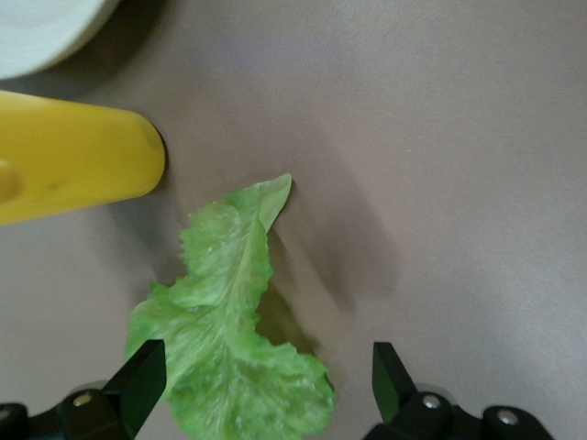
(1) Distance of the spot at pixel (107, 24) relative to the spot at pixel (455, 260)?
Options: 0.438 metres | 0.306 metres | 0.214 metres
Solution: 0.214 metres
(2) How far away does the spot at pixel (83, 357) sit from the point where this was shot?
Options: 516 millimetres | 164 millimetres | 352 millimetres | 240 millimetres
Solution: 240 millimetres
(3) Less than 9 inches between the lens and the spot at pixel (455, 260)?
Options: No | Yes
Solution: Yes
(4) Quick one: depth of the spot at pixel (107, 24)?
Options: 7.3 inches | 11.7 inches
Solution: 7.3 inches
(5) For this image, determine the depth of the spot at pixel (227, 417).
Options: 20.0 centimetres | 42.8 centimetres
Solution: 20.0 centimetres
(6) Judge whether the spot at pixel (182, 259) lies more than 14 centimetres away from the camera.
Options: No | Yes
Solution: Yes
